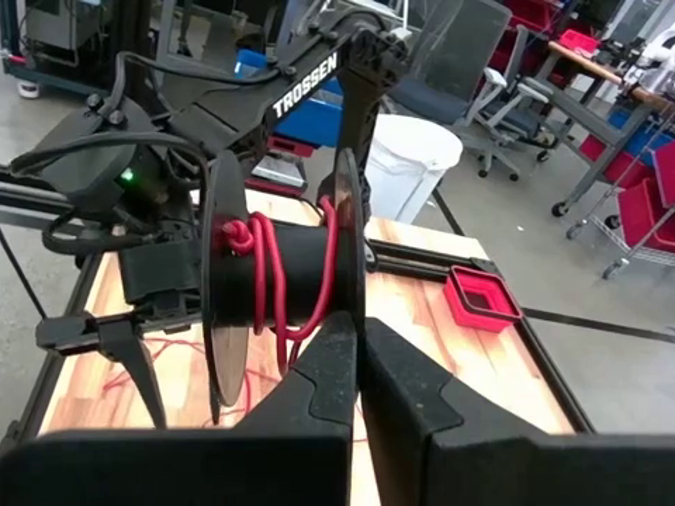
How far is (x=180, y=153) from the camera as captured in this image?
13.36 inches

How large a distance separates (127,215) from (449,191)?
10.151ft

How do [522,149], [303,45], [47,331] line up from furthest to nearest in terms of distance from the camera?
[522,149] > [303,45] > [47,331]

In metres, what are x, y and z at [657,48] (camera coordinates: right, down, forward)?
(2.134, -1.368, 3.131)

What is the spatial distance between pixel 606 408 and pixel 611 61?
2868 mm

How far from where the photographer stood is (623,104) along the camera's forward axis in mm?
3365

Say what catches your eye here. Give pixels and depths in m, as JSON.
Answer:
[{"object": "small black spool", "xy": [272, 287], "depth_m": 0.128}]

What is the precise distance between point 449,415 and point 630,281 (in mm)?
3611

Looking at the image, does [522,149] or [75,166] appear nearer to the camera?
[75,166]

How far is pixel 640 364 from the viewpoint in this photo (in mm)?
2391

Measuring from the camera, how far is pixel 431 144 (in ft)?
6.499

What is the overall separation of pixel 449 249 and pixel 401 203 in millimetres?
1100

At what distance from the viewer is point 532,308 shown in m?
2.459

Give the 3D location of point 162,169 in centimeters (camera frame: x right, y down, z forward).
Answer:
(-12.6, -6.0, 32.1)

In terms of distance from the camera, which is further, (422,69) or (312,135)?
(422,69)

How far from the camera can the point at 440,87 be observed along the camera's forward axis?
9.986 feet

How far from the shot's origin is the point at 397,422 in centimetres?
7.0

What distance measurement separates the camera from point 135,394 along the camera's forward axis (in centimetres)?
50.2
